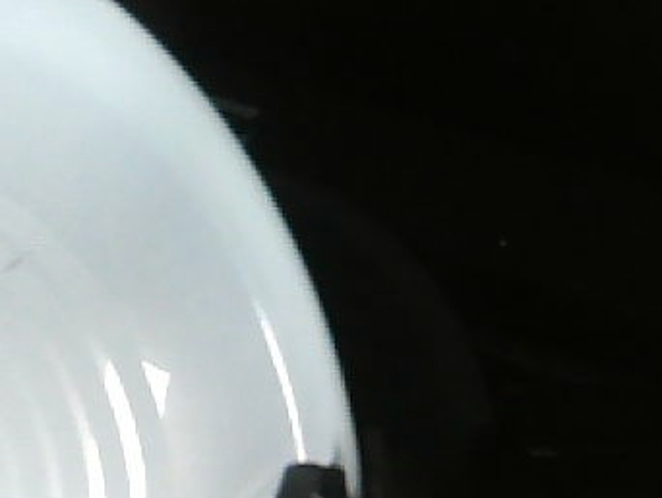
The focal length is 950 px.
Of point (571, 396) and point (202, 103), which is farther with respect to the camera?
point (571, 396)

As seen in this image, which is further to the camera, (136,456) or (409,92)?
(409,92)

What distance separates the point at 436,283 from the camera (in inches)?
7.10

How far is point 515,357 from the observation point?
174mm

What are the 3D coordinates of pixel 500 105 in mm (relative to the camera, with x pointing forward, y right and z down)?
(183, 32, -27)

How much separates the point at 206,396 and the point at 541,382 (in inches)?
2.66

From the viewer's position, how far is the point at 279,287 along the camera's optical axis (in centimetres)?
13.0

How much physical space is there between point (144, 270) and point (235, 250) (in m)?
0.015

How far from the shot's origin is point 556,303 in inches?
6.85

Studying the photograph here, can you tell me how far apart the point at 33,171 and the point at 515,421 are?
0.094 m

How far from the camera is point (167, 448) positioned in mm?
136

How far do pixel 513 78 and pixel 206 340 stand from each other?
8.4cm

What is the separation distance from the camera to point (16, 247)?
5.62 inches

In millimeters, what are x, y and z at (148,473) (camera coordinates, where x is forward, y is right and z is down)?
(137, -26, 32)

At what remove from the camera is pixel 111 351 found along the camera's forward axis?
139mm

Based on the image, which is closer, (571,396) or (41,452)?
(41,452)

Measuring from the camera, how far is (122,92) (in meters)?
0.138

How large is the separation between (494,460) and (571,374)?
0.068 ft

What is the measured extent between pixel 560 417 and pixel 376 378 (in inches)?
1.35

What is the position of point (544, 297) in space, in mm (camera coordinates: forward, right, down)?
(175, 39, 9)

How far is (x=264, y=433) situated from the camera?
12.9 cm
